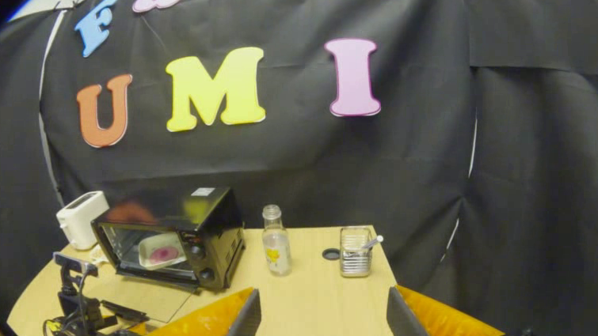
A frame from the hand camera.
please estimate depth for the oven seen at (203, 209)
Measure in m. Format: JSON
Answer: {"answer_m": 0.534}
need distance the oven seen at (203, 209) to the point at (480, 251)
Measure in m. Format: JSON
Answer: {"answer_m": 0.884}
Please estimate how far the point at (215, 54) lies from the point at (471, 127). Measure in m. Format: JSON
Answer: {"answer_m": 0.919}
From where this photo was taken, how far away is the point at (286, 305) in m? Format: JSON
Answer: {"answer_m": 0.454}
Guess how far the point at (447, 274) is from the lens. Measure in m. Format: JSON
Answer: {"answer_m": 0.839}
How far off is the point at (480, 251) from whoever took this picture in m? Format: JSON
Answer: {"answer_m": 0.675}
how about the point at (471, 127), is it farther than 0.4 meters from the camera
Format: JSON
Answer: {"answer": true}
